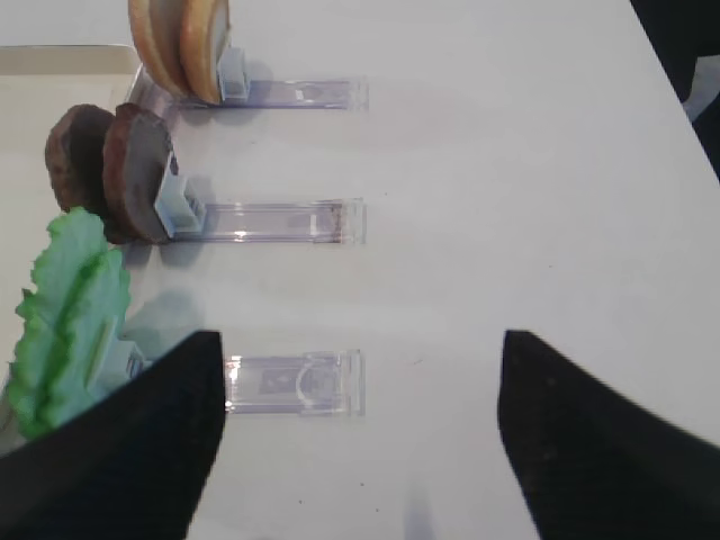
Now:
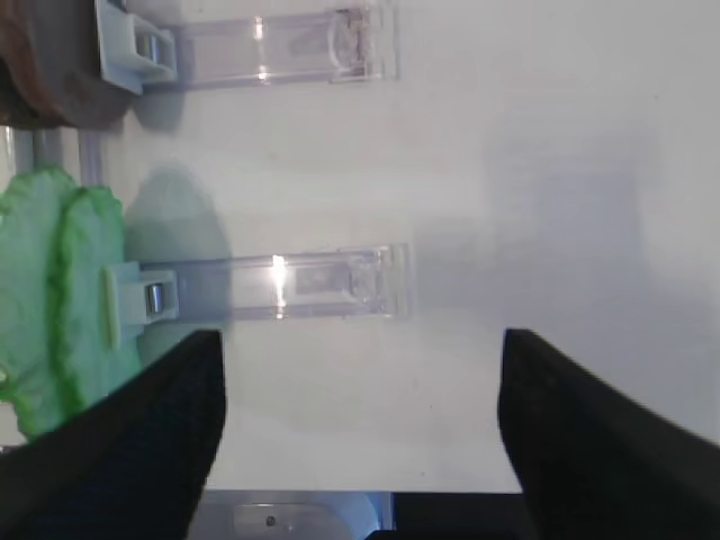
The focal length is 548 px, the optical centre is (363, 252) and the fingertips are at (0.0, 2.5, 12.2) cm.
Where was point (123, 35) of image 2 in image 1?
[177, 184]
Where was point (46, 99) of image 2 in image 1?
[121, 188]
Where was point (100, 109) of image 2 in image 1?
[146, 222]
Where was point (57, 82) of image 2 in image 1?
[130, 184]
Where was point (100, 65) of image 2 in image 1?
[155, 197]
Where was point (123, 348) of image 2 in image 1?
[95, 390]
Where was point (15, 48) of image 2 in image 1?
[115, 152]
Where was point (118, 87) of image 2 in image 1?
[160, 220]
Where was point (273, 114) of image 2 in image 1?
[268, 259]
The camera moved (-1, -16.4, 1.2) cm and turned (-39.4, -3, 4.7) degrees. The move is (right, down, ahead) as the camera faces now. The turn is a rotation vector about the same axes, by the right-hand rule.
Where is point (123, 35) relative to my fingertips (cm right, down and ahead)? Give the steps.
Same point in image 1: (177, 184)
Lens distortion: small
Corrected for the turn = (177, 184) rotated by (39.4, 3, -4.7) degrees = (113, -290)
Shift in y = -290 - 35 = -325 px
Pixels from centre = -290 - 252 = -542 px
Depth = (focal length × move down - pixels from centre × move ahead) / shift = (548 × (-16.4) - (-542) × 1.2) / (-325) = (-8987.2 - (-650.4)) / (-325) = -8336.8 / (-325) = 25.7 cm
Right of the camera ≈ -11.1 cm
Down from the camera ≈ -10.1 cm
Offset = (right, down, depth) - fingertips = (-11.1, -10.1, 25.7) - (0.0, 2.5, 12.2) = (-11.1, -12.6, 13.5) cm
Would closing now pinch that exact spot? no
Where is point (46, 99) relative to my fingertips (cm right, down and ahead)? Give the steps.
Same point in image 1: (121, 188)
Lens distortion: small
Corrected for the turn = (121, 188) rotated by (39.4, 3, -4.7) degrees = (41, -273)
Shift in y = -273 - 99 = -372 px
Pixels from centre = -273 - 252 = -525 px
Depth = (focal length × move down - pixels from centre × move ahead) / shift = (548 × (-16.4) - (-525) × 1.2) / (-372) = (-8987.2 - (-630)) / (-372) = -8357.2 / (-372) = 22.5 cm
Right of the camera = (x - centre x) × depth / focal length = (46 - 363) × 22.5 / 548 = -13.0 cm
Down from the camera = (y - centre y) × depth / focal length = (99 - 252) × 22.5 / 548 = -6.3 cm
Offset = (right, down, depth) - fingertips = (-13.0, -6.3, 22.5) - (0.0, 2.5, 12.2) = (-13.0, -8.8, 10.3) cm
Would closing now pinch that exact spot? no
